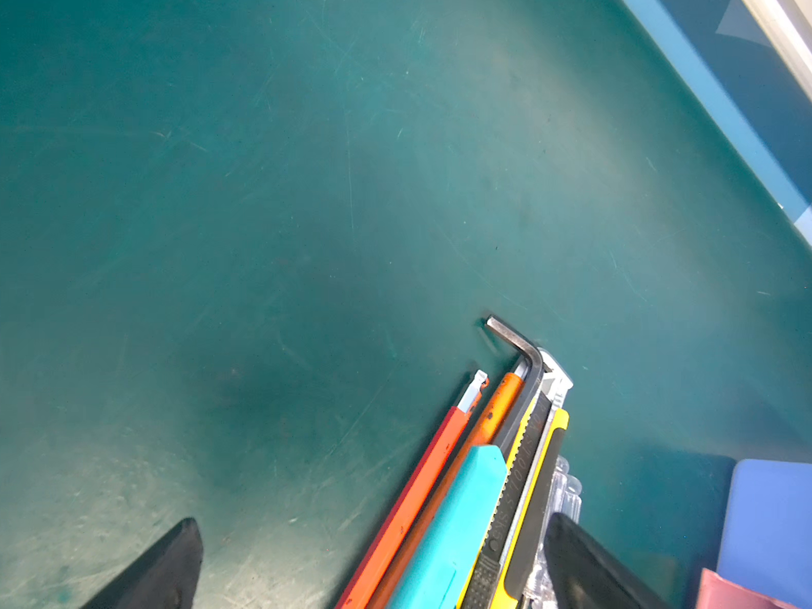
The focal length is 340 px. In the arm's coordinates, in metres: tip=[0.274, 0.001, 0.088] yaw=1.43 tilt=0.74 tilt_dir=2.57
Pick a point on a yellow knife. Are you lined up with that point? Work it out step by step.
Yellow knife: pixel (524, 474)
Spot straight below the gripper: (311, 466)
Gap right in the picture ≈ 0.108 m
Gap up in the picture ≈ -0.007 m
Picture right, in the arm's axes = (cos(yaw), sin(yaw)) = (cos(1.43), sin(1.43)) = (0.140, 0.990)
Picture up, in the arm's axes = (-sin(yaw), cos(yaw)) = (-0.990, 0.140)
Move = gap right · picture right + gap up · picture up = 0.108 · (0.140, 0.990) + (-0.007) · (-0.990, 0.140) = (0.022, 0.106) m
Target = tip + move = (0.274, 0.001) + (0.022, 0.106) = (0.296, 0.107) m
Distance to move = √(0.022² + 0.106²) = 0.108 m
Lined up (within 0.02 m)? 0.108 ≥ 0.02, so no
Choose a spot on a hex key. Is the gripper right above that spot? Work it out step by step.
Hex key: pixel (519, 345)
Spot straight below the gripper: (311, 466)
Gap right in the picture ≈ 0.125 m
Gap up in the picture ≈ 0.058 m
Picture right, in the arm's axes = (cos(yaw), sin(yaw)) = (cos(1.43), sin(1.43)) = (0.140, 0.990)
Picture up, in the arm's axes = (-sin(yaw), cos(yaw)) = (-0.990, 0.140)
Move = gap right · picture right + gap up · picture up = 0.125 · (0.140, 0.990) + 0.058 · (-0.990, 0.140) = (-0.040, 0.132) m
Target = tip + move = (0.274, 0.001) + (-0.040, 0.132) = (0.234, 0.133) m
Distance to move = √((-0.040)² + 0.132²) = 0.138 m
Lined up (within 0.02 m)? 0.138 ≥ 0.02, so no
